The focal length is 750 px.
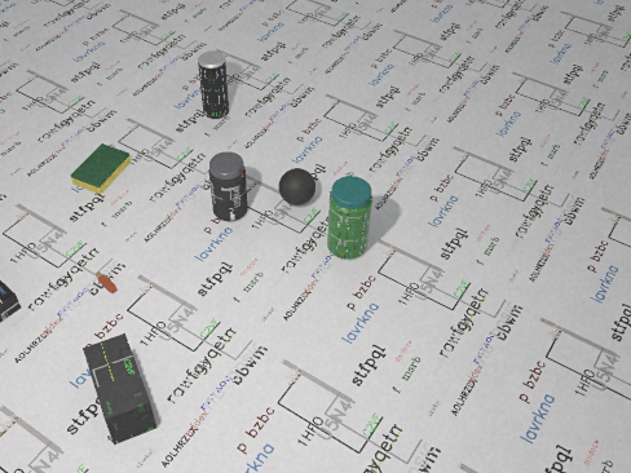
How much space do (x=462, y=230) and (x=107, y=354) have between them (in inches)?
25.16

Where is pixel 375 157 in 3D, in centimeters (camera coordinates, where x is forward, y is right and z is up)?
(144.8, 11.5, 15.3)

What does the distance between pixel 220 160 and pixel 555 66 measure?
83.0 centimetres

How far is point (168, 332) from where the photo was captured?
1.17 m

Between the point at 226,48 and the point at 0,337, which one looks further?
the point at 226,48

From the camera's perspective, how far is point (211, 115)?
1.50 m

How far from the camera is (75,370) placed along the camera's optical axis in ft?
3.67

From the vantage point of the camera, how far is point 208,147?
1454mm

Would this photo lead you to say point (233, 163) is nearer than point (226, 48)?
Yes

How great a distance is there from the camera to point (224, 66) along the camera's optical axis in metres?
1.43

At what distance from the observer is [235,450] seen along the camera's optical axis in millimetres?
1042

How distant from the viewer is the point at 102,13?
1.76 metres

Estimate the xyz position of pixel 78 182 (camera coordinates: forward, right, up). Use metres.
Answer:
(1.365, -0.437, 0.099)

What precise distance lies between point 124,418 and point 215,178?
0.43 metres

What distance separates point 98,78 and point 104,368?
0.79 m

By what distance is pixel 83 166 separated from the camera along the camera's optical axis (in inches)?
54.19
